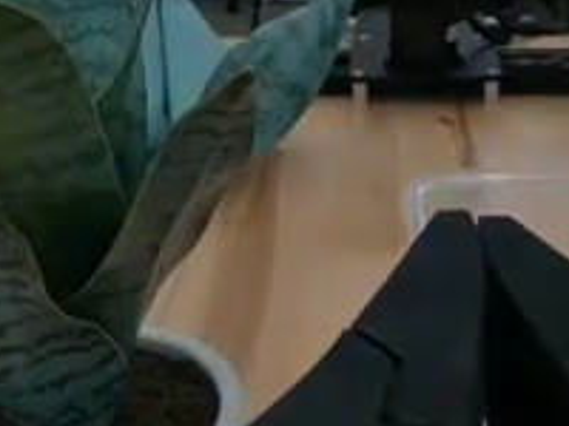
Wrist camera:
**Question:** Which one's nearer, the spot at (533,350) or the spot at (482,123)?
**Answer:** The spot at (533,350)

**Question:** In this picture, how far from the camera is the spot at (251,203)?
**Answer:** 58.4 cm

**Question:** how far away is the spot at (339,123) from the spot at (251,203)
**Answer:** 14.9 cm

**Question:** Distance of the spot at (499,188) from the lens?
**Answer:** 40.2 cm

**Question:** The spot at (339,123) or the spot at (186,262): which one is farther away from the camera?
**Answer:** The spot at (339,123)

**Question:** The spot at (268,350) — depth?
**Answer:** 43.9 cm

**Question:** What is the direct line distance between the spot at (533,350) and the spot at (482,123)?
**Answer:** 63.7 cm

